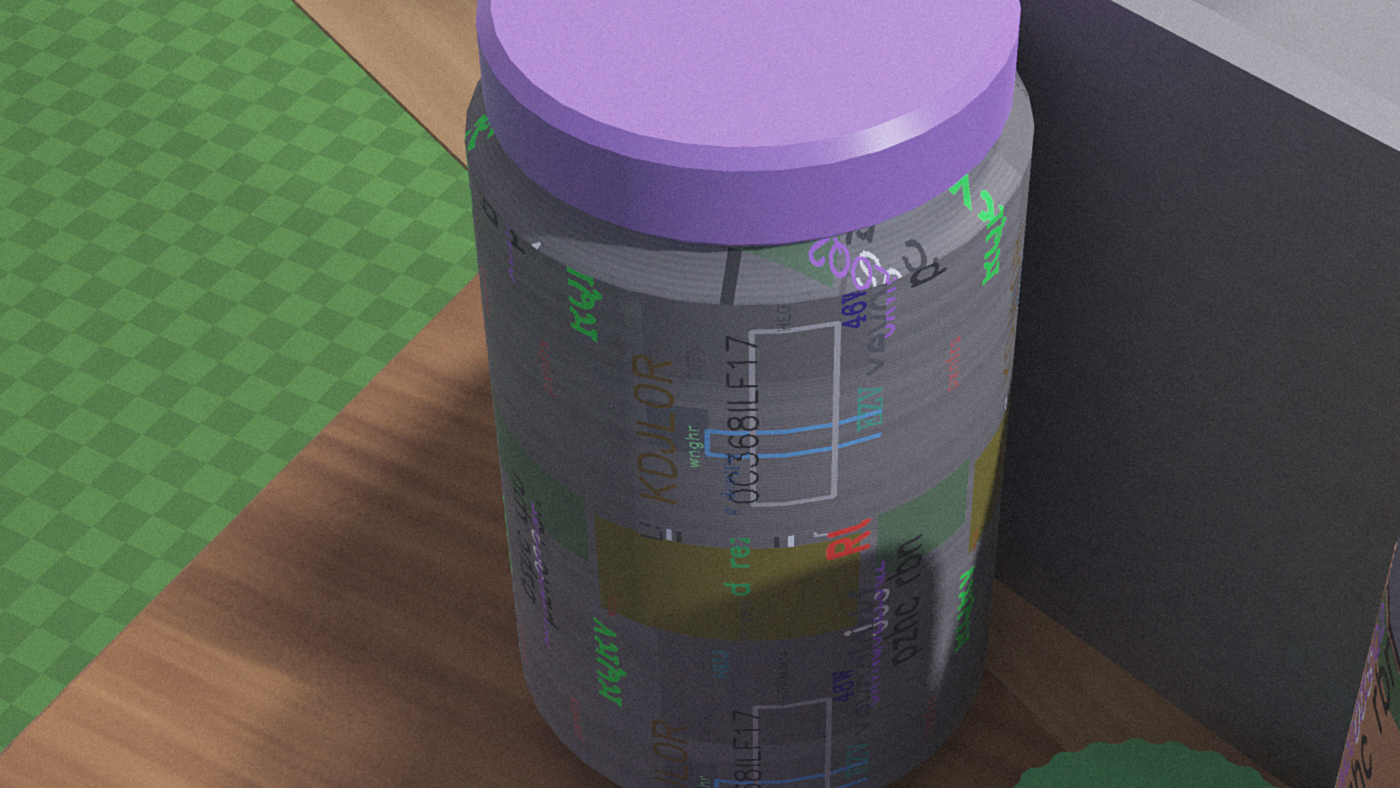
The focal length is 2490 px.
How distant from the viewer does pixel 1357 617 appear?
34.4 centimetres

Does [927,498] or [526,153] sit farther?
[927,498]

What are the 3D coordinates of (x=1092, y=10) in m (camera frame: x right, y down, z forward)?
(0.051, -0.050, 0.324)

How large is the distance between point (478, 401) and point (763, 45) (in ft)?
0.510

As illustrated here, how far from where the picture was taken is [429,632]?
404mm

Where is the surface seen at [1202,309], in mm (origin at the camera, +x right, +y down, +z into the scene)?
(68, -11, 337)

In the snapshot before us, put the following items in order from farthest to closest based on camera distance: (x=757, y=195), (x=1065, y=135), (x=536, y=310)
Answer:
1. (x=1065, y=135)
2. (x=536, y=310)
3. (x=757, y=195)

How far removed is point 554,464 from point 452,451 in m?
0.105

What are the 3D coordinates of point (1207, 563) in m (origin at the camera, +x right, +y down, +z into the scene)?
(0.074, 0.025, 0.364)

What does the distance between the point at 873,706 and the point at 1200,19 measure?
10.7 centimetres

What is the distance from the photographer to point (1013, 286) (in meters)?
0.327

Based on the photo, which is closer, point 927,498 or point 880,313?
point 880,313

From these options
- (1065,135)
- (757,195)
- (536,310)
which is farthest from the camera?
(1065,135)

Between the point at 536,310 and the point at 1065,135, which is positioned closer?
the point at 536,310

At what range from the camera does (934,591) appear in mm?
347

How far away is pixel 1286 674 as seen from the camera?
363mm

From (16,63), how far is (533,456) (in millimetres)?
1881

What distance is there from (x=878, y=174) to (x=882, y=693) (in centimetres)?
9.3

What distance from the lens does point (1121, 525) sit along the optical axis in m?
0.375

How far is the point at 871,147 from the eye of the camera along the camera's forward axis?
0.948 feet

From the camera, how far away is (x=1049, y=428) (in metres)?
0.376

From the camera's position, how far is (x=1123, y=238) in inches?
13.45

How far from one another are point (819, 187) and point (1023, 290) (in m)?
0.082
